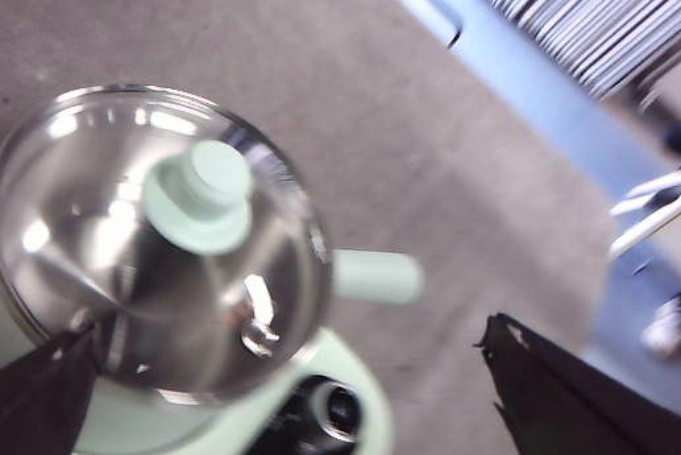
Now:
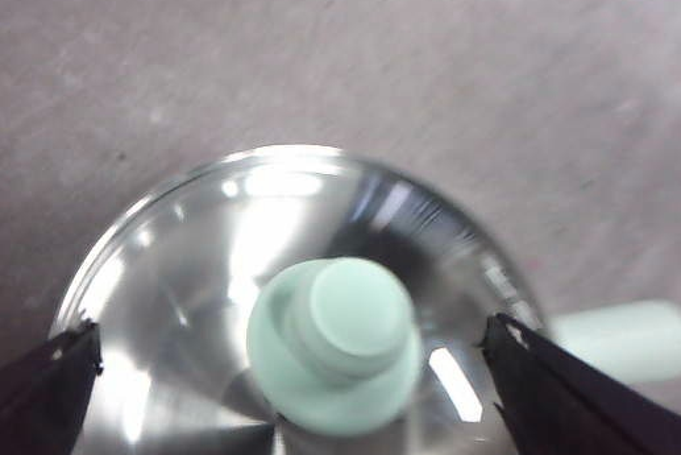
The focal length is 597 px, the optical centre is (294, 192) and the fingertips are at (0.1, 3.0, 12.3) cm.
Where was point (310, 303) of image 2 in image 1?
[191, 157]
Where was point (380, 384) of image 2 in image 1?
[222, 224]
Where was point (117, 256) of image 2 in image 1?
[41, 133]
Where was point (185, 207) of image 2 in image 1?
[95, 114]
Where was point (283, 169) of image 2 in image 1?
[171, 107]
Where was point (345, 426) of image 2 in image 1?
[198, 244]
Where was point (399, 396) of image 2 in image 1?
[233, 236]
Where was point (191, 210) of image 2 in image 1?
[99, 117]
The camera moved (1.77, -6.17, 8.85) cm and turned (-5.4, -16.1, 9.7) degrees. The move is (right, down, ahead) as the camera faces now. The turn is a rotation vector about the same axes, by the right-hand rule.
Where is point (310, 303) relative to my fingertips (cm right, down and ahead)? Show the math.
In image 1: (191, 157)
Lens distortion: small
With the camera's turn undone = (191, 157) rotated by (5.4, 16.1, -9.7) degrees = (350, 104)
Parallax in y = 104 - 303 = -199 px
Pixels from centre = 104 - 192 = -88 px
Depth = (focal length * move down - pixels from centre * move ahead) / parallax = (597 * (-6.17) - (-88) * 8.85) / (-199) = (-3683.49 - (-778.8)) / (-199) = -2904.69 / (-199) = 14.6 cm
Right of the camera = (x - centre x) * depth / focal length = (310 - 294) * 14.6 / 597 = 0.4 cm
Down from the camera = (y - centre y) * depth / focal length = (303 - 192) * 14.6 / 597 = 2.7 cm
Offset = (right, down, depth) - fingertips = (0.4, 2.7, 14.6) - (0.1, 3.0, 12.3) = (0.3, -0.3, 2.3) cm
Between the fingers? no
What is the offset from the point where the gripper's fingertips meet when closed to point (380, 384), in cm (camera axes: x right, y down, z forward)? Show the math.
In image 1: (222, 224)
Lens distortion: small
With the camera's turn undone = (222, 224) rotated by (5.4, 16.1, -9.7) degrees = (392, 165)
Parallax in y = 165 - 384 = -219 px
Pixels from centre = 165 - 192 = -27 px
Depth = (focal length * move down - pixels from centre * move ahead) / parallax = (597 * (-6.17) - (-27) * 8.85) / (-219) = (-3683.49 - (-238.95)) / (-219) = -3444.54 / (-219) = 15.7 cm
Right of the camera = (x - centre x) * depth / focal length = (380 - 294) * 15.7 / 597 = 2.3 cm
Down from the camera = (y - centre y) * depth / focal length = (384 - 192) * 15.7 / 597 = 5.0 cm
Offset = (right, down, depth) - fingertips = (2.3, 5.0, 15.7) - (0.1, 3.0, 12.3) = (2.2, 2.0, 3.4) cm
Between the fingers? no
